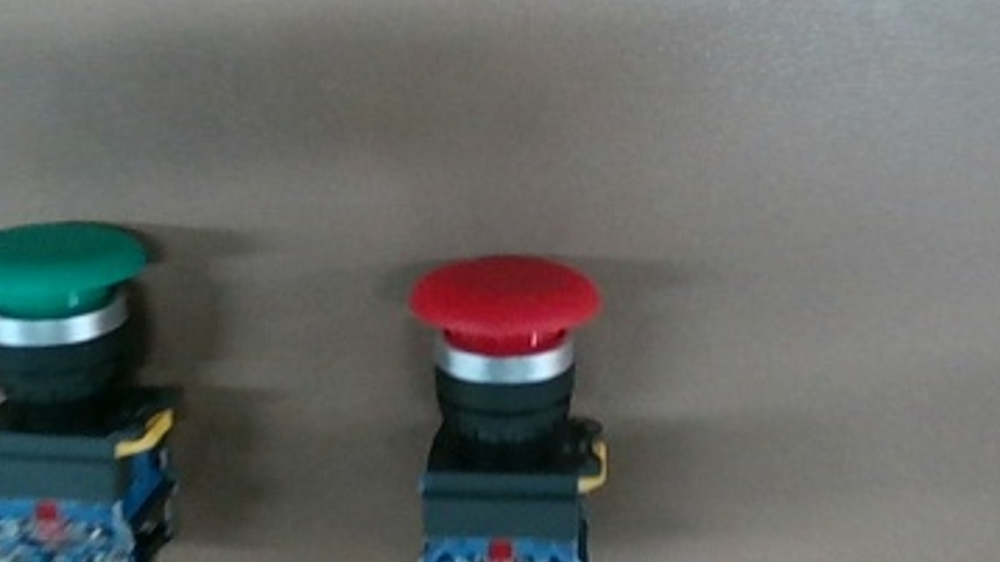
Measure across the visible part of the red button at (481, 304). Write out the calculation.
Physical size: about 3.9 cm
Opposite edges: (412, 304), (599, 304)
Apparent size = 599 - 412 = 187 px
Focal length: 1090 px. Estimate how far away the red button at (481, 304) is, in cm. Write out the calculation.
Distance from the camera = focal length * physical size / apparent size = 1090 * 3.9 / 187 = 22.7 cm
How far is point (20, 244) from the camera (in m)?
0.229
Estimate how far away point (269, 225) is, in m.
0.243
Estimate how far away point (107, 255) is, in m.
0.228
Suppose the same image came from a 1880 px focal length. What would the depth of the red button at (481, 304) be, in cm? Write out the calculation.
Distance from the camera = focal length * physical size / apparent size = 1880 * 3.9 / 187 = 39.2 cm
